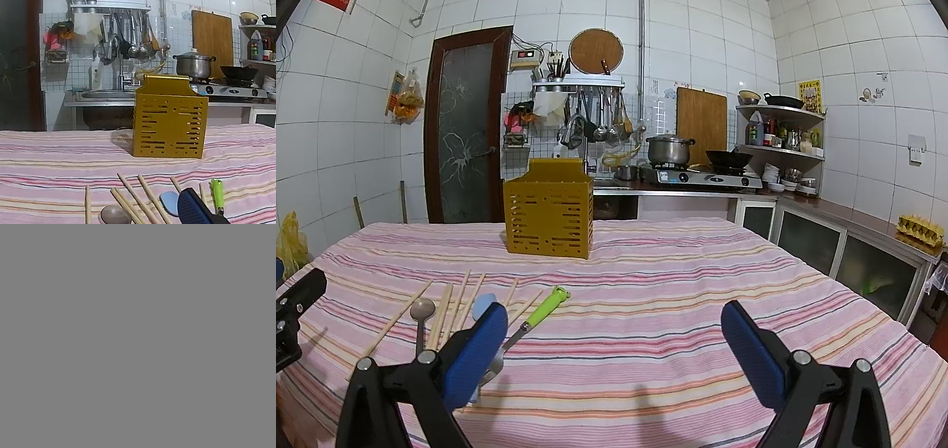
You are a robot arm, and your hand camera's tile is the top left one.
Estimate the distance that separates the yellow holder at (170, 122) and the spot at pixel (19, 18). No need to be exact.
1574 mm
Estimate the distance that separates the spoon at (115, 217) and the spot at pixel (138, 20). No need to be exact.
1640 mm
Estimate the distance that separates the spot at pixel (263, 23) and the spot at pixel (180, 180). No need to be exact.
2190 mm
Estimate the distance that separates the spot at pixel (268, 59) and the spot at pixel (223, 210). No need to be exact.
2039 mm
